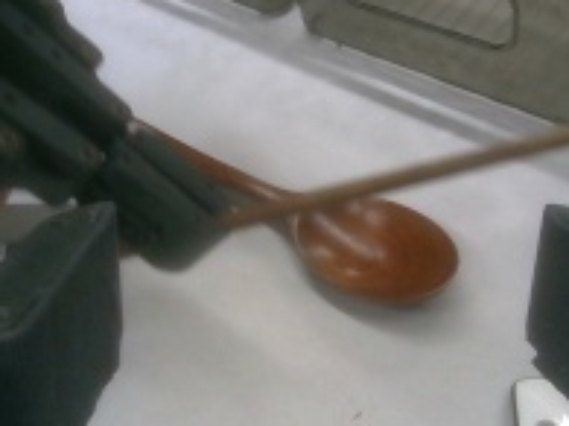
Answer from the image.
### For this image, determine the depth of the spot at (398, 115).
The z-distance from the camera to the spot at (398, 115) is 28.2cm.

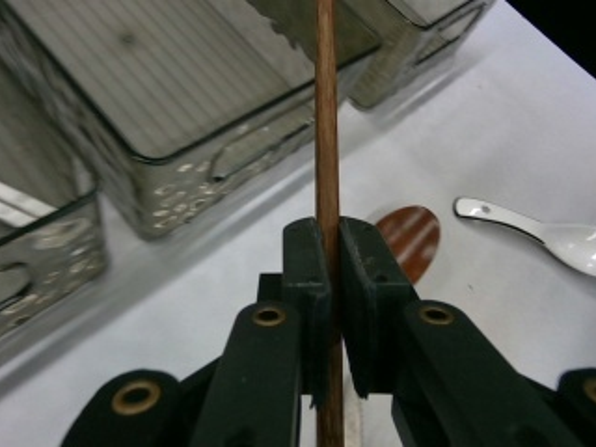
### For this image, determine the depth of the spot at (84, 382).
The z-distance from the camera to the spot at (84, 382) is 17.5cm.

